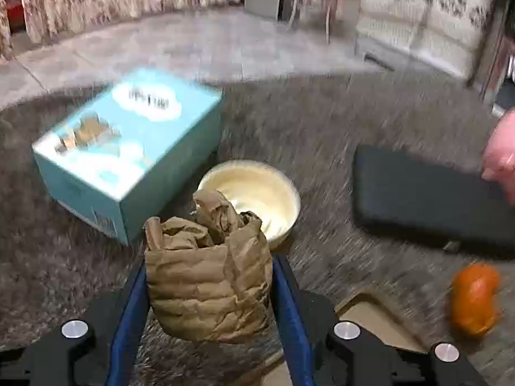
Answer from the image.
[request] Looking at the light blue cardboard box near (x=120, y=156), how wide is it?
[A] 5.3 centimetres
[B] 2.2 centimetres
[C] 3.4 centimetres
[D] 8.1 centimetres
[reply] D
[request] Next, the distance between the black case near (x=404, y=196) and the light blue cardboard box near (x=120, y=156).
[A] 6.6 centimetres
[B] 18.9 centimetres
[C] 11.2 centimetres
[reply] B
